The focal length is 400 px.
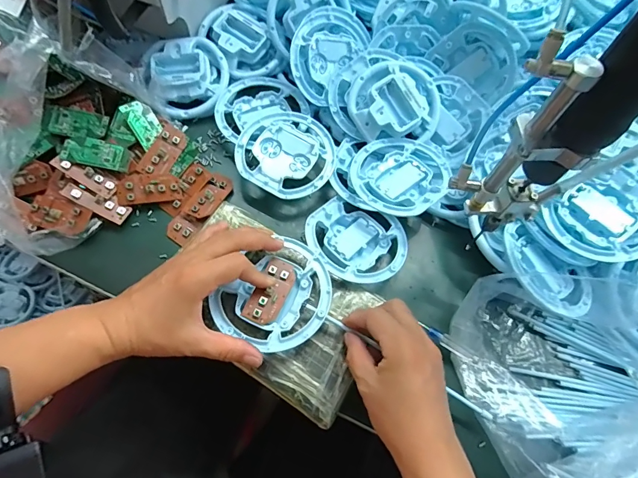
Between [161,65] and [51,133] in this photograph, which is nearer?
[51,133]

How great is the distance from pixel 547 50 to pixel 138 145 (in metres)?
0.386

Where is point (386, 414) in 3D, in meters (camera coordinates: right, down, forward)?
(0.048, 0.125, 0.281)

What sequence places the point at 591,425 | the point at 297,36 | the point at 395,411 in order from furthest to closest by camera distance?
the point at 297,36
the point at 591,425
the point at 395,411

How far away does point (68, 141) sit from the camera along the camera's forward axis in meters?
0.403

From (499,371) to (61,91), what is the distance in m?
0.511

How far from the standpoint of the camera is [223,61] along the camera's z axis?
0.475 metres

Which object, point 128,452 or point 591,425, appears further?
point 128,452

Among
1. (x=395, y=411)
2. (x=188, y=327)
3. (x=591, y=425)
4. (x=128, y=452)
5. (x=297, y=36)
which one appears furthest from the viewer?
(x=297, y=36)

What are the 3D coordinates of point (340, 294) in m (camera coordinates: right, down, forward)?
(0.021, 0.053, 0.379)

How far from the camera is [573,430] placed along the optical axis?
35.0 cm

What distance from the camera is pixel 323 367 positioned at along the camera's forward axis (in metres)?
0.347

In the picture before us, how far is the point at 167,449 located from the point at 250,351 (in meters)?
0.177

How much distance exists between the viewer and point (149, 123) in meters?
0.433

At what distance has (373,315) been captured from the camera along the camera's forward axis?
0.320m

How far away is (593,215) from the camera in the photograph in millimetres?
368

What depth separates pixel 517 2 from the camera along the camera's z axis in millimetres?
467

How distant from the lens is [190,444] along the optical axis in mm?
413

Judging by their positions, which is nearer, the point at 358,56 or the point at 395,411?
the point at 395,411

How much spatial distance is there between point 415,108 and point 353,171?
100 millimetres

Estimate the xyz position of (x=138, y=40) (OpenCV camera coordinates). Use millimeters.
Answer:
(-229, -254, 515)

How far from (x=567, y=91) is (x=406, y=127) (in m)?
0.238

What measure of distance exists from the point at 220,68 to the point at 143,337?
0.325m
